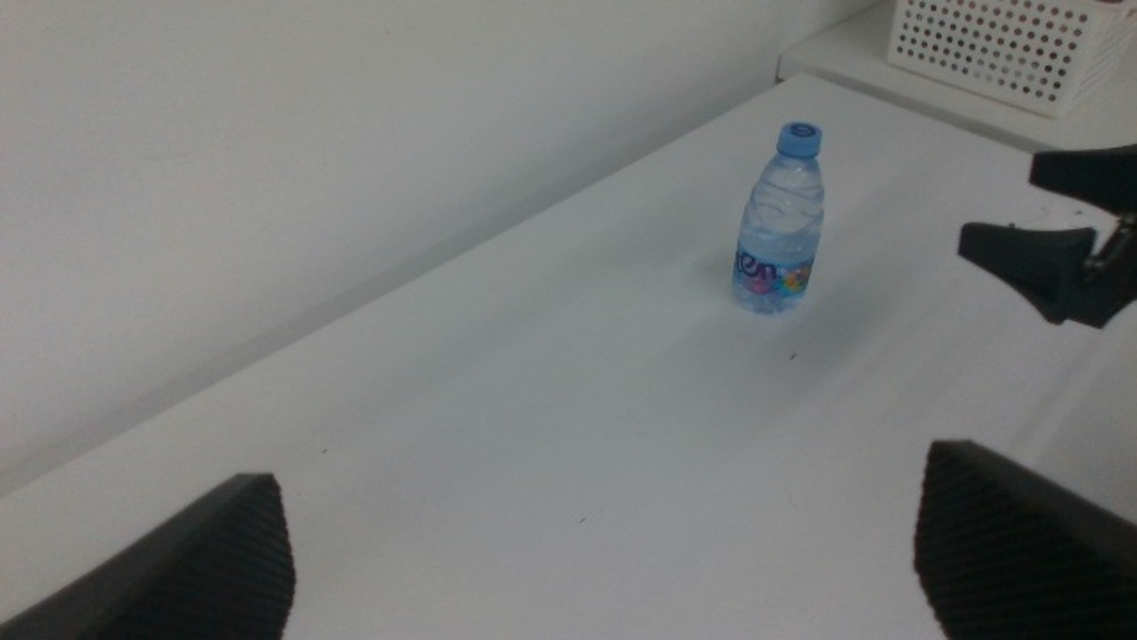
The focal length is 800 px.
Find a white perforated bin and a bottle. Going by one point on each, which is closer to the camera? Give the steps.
White perforated bin: at (1027, 52), depth ≈ 87.4 cm
Bottle: at (779, 233), depth ≈ 64.4 cm
Comparison: 64.4 < 87.4
Answer: bottle
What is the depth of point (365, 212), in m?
0.732
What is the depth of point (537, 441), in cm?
59.6
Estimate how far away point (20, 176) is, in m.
0.524
